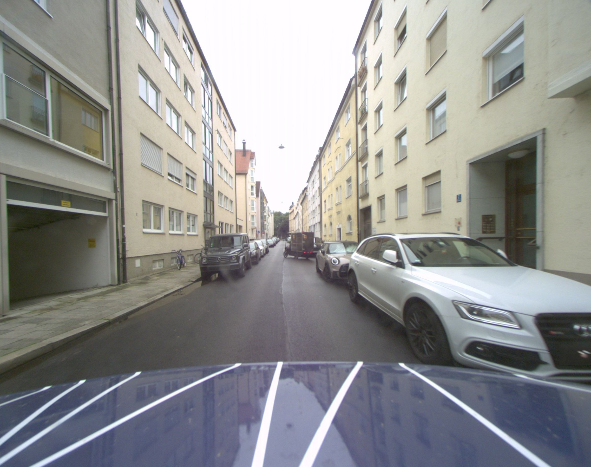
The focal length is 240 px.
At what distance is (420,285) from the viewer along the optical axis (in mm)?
3141

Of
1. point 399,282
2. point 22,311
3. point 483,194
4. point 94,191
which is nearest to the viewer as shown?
point 399,282

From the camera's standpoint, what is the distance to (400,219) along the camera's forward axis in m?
12.5

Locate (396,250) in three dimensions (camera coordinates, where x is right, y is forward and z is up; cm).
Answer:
(164, 400, -29)

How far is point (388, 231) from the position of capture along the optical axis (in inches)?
533

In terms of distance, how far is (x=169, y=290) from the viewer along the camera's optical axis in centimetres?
800

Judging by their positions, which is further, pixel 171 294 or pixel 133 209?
pixel 133 209

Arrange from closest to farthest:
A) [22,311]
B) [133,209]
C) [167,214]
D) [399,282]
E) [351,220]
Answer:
[399,282] → [22,311] → [133,209] → [167,214] → [351,220]

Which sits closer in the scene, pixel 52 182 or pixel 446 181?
pixel 52 182

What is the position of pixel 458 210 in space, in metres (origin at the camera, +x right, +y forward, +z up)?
(5.38, 8.28, 0.75)

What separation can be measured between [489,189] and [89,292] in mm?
13113

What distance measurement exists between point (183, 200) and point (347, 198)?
14.3 metres

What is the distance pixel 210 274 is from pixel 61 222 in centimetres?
486

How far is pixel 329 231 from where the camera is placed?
102 feet

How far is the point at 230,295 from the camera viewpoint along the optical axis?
23.7 ft

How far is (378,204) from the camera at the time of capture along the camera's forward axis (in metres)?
15.1

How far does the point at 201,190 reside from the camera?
16353 millimetres

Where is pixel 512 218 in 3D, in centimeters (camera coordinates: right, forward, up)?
(654, 765, 42)

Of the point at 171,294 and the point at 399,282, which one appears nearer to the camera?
the point at 399,282

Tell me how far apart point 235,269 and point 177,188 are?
6.59 metres

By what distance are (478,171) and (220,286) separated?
932 centimetres

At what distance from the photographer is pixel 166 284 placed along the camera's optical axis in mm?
8828

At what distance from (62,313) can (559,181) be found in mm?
11427
